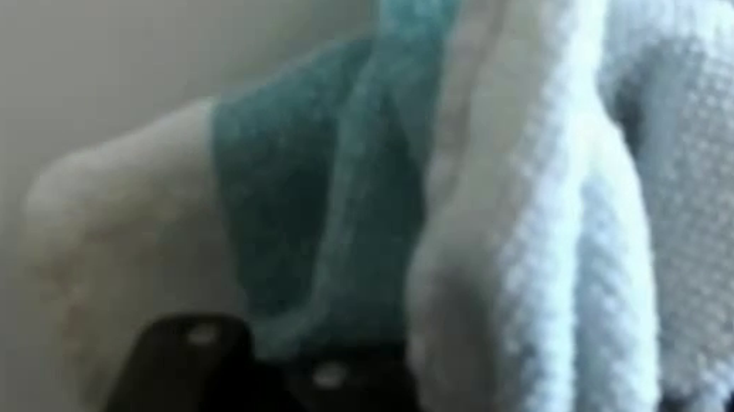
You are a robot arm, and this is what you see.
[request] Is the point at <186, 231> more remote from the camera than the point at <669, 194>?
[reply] Yes.
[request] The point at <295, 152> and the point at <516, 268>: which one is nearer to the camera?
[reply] point at <516, 268>
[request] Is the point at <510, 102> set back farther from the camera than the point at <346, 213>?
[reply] No.
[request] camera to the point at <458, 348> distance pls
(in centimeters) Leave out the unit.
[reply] 10.4
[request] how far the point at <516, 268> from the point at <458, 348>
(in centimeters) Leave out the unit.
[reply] 1.1
